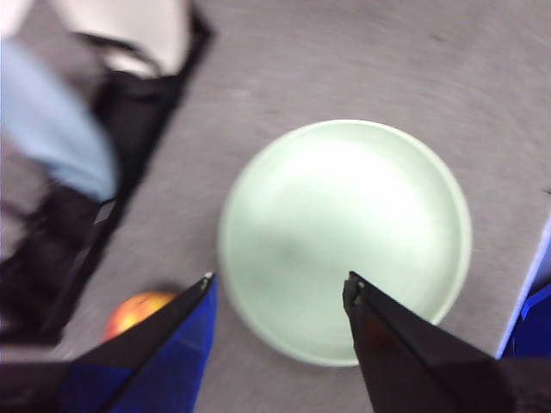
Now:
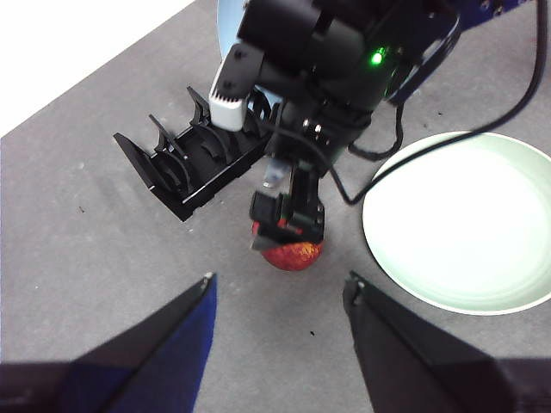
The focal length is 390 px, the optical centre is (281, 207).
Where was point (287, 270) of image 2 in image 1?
hidden
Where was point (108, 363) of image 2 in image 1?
on the gripper
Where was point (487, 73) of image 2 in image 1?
[307, 42]
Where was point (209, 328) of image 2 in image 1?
on the gripper
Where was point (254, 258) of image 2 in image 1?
hidden
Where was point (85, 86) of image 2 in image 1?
out of view
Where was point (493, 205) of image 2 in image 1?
[358, 204]
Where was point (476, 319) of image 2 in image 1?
hidden
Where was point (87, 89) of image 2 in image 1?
out of view
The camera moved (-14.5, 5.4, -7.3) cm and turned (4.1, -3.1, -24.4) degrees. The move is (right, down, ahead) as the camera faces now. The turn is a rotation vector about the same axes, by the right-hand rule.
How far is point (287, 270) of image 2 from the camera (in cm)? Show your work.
Match in image 1: hidden, so can't triangulate
Depth by eye ≈ 43.2 cm
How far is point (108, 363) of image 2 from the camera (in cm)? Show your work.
Match in image 1: it moves with the camera, so can't triangulate
Depth by eye ≈ 7.5 cm
